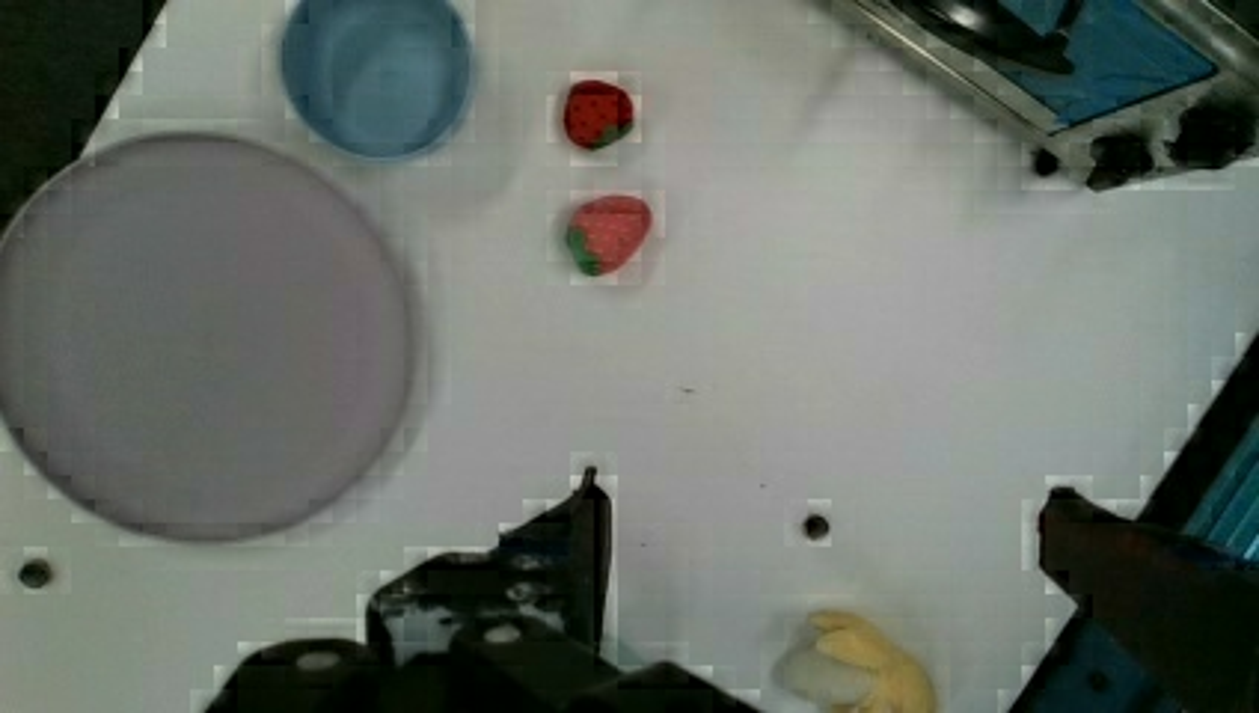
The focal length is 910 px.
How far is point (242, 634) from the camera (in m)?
0.586
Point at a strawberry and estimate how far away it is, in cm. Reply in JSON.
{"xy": [601, 105], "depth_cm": 57.7}
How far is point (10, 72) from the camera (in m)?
1.143
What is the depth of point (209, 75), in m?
0.556
